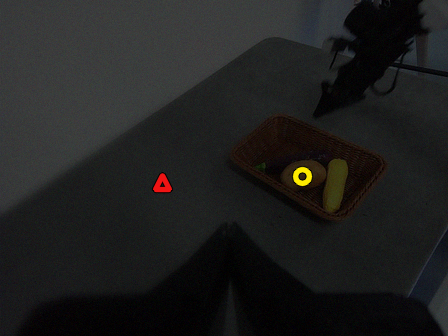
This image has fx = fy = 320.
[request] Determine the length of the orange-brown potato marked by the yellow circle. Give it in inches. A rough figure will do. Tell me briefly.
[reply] 4 inches end to end.
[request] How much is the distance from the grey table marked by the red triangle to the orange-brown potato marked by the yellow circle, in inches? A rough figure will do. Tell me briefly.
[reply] About 13 inches.
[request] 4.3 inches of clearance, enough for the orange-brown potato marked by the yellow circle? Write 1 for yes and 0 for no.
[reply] 1
